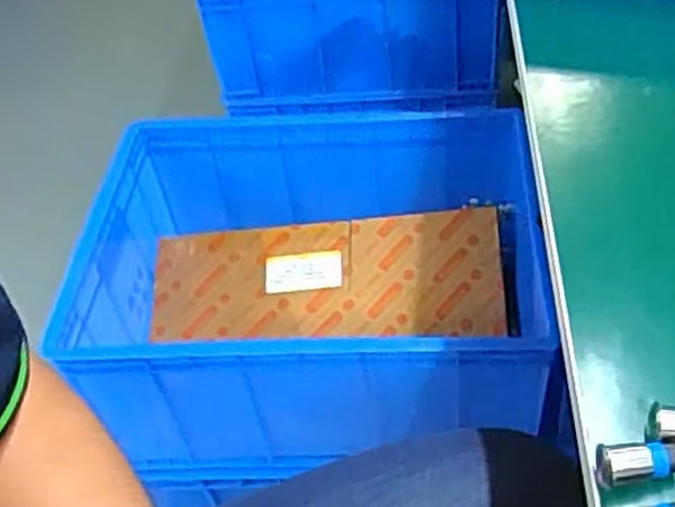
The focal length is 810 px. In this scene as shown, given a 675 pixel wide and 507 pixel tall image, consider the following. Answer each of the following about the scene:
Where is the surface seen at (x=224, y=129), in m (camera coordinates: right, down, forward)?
(-0.148, -0.162, 1.095)

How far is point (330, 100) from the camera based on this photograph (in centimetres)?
151.0

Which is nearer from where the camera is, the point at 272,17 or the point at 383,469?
the point at 383,469

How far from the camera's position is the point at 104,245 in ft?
3.220

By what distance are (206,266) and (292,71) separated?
0.539m

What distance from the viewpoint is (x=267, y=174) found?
3.702ft

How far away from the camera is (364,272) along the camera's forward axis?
1.040m

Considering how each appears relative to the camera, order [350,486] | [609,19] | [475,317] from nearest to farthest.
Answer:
1. [350,486]
2. [609,19]
3. [475,317]

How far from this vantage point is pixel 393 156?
3.595 feet

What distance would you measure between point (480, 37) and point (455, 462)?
98.0cm

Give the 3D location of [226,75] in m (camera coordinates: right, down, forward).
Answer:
(-0.197, -0.319, 1.496)

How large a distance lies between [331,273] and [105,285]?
27.3 cm

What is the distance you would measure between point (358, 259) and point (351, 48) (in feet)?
1.779

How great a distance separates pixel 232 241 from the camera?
1.103 m

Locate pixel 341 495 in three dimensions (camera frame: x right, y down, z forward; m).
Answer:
(0.003, 0.161, 0.537)

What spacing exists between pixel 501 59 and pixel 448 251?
1.633 ft

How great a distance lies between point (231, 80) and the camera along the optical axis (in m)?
1.516

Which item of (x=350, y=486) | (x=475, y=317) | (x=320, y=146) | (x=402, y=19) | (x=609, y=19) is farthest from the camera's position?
(x=402, y=19)

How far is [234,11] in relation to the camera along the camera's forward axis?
1.403m

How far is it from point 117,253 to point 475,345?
0.469 m

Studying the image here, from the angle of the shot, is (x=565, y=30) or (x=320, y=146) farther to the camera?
(x=320, y=146)

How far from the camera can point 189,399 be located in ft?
2.816
